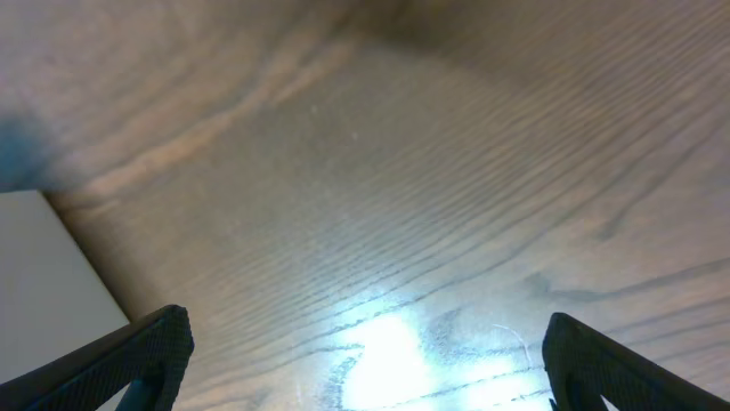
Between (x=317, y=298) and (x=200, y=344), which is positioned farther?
(x=200, y=344)

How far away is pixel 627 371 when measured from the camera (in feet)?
0.21

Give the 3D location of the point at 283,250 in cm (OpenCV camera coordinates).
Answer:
(-5.6, 3.3, 26.4)

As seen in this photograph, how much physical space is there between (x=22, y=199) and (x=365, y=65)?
0.27m

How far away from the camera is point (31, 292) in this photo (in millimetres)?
236

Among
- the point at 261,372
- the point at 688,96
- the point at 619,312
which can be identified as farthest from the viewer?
the point at 261,372

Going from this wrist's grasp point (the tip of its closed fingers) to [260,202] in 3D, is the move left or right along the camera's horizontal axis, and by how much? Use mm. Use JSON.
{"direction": "left", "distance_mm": 71}

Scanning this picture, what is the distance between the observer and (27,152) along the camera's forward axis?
28.4 cm

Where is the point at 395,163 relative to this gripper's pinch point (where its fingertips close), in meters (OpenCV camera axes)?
(0.022, -0.061, 0.148)

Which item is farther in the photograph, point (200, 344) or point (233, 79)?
point (200, 344)

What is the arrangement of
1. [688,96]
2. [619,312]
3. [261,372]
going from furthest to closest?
[261,372]
[619,312]
[688,96]

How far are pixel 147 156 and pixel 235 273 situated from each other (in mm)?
107

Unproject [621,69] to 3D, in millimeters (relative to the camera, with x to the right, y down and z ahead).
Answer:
(153, -79, 216)

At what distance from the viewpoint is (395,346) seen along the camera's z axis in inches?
10.30

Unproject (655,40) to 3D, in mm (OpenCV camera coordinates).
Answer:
(169, -94, 211)

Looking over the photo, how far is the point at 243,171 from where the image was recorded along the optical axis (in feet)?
0.85

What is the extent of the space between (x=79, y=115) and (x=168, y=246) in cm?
11.7

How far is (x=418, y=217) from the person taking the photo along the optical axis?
24.6 centimetres

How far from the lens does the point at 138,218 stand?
10.94 inches

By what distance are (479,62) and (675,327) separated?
20.8cm

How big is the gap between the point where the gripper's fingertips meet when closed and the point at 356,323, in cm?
17.6

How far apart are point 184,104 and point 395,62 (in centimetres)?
15.0

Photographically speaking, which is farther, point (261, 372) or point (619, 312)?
point (261, 372)

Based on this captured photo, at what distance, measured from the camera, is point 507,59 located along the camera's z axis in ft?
0.73

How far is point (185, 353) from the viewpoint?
0.10 metres

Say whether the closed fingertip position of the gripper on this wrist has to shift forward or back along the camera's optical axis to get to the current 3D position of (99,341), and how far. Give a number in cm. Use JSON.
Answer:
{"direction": "back", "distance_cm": 2.3}

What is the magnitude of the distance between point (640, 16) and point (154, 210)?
1.117ft
